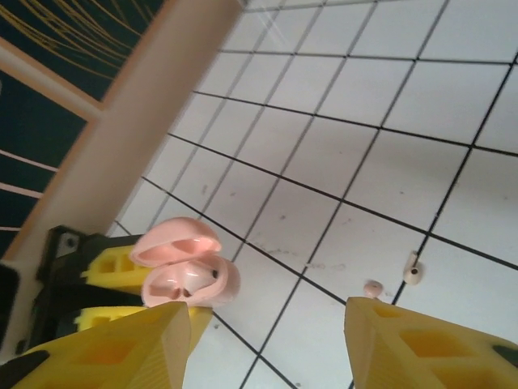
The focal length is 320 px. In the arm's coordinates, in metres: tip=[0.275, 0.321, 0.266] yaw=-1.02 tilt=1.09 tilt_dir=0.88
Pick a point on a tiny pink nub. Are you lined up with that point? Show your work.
Tiny pink nub: pixel (372, 288)
Going straight down, the gripper lands at: (417, 359)
Error right in the picture ≈ -0.026 m
Error up in the picture ≈ 0.065 m
Picture right, in the arm's axes = (cos(yaw), sin(yaw)) = (cos(-1.02), sin(-1.02)) = (0.523, -0.852)
Picture up, in the arm's axes = (-sin(yaw), cos(yaw)) = (0.852, 0.523)
Move = error right × picture right + error up × picture up = -0.026 × (0.523, -0.852) + 0.065 × (0.852, 0.523) = (0.042, 0.056) m
Goal = tip + move = (0.275, 0.321) + (0.042, 0.056) = (0.317, 0.377) m
Distance to move = √(0.042² + 0.056²) = 0.070 m
Lined up (within 0.02 m)? 0.070 ≥ 0.02, so no
